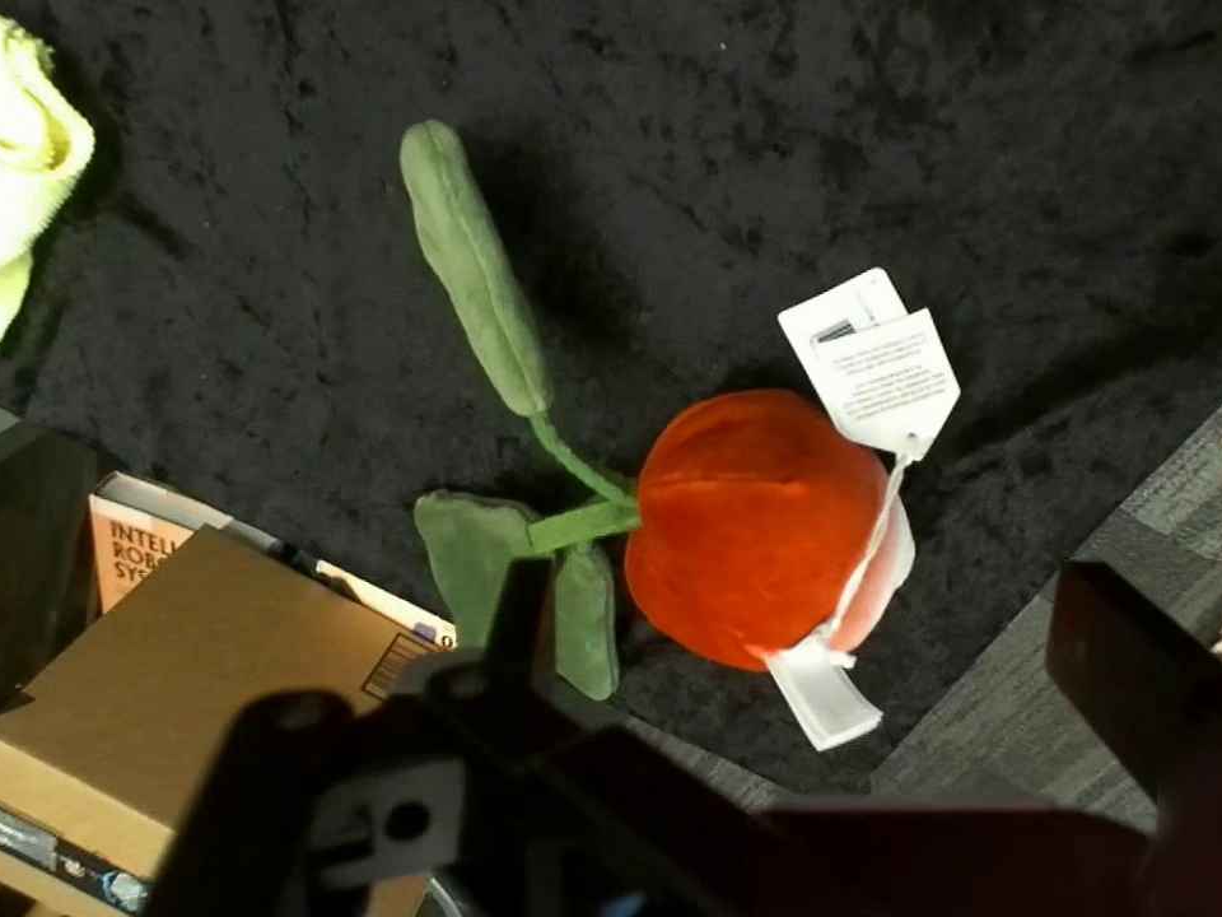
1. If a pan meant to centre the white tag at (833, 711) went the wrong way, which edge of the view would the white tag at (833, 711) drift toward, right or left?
Right.
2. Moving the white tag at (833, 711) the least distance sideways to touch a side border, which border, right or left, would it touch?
Right.
